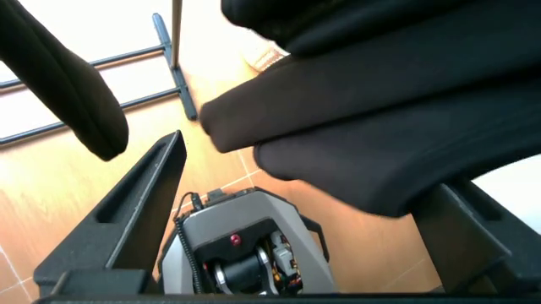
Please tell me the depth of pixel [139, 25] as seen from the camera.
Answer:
Roughly 101 centimetres
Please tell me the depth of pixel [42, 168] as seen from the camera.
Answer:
Roughly 92 centimetres
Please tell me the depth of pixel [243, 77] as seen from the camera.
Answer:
Roughly 113 centimetres
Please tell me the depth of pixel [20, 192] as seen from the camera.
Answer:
Roughly 90 centimetres
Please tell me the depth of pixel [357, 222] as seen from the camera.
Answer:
Roughly 132 centimetres
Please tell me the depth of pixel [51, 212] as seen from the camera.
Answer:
Roughly 93 centimetres
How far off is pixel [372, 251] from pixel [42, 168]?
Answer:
Roughly 142 centimetres
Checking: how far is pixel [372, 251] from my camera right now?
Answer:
Roughly 137 centimetres
